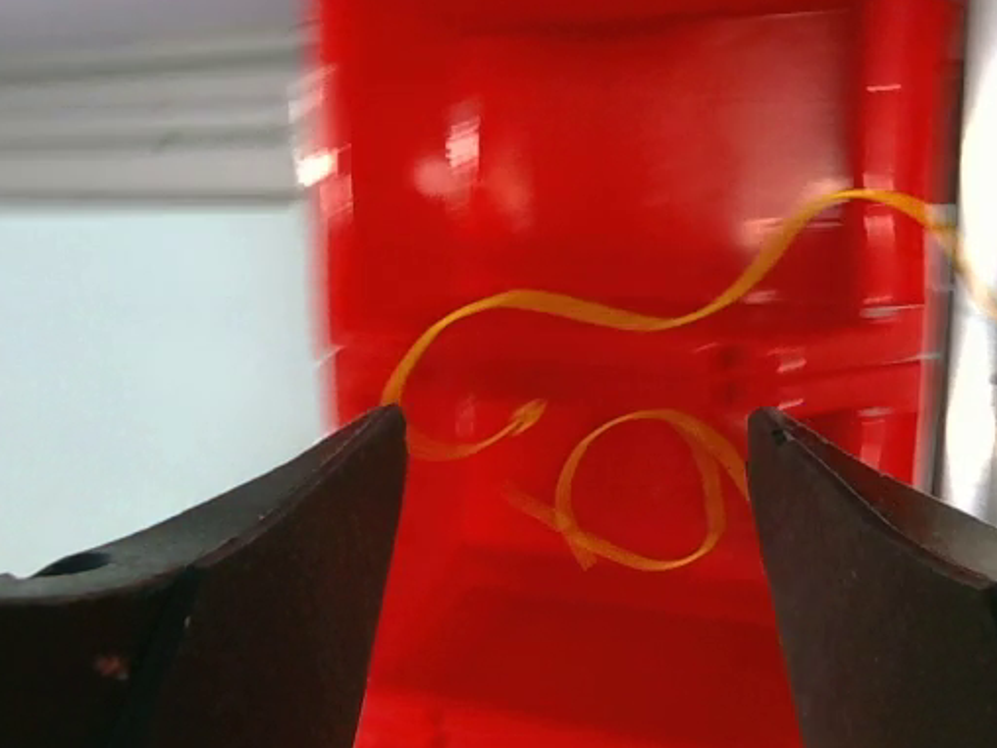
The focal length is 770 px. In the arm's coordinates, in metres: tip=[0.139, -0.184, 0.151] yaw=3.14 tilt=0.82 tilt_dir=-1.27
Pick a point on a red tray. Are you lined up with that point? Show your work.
Red tray: at (581, 103)
Where the gripper would land, going straight down: (648, 370)
Error right in the image ≈ -0.041 m
Error up in the image ≈ 0.085 m
Image right, in the arm's axes = (cos(yaw), sin(yaw)) = (cos(3.14), sin(3.14)) = (-1.000, 0.002)
Image up, in the arm's axes = (-sin(yaw), cos(yaw)) = (-0.002, -1.000)
Move = error right × image right + error up × image up = -0.041 × (-1.000, 0.002) + 0.085 × (-0.002, -1.000) = (0.041, -0.085) m
New position = tip + move = (0.139, -0.184) + (0.041, -0.085) = (0.180, -0.269) m
Length of the move = √(0.041² + (-0.085)²) = 0.094 m
Lined up (within 0.02 m)? 0.094 ≥ 0.02, so no
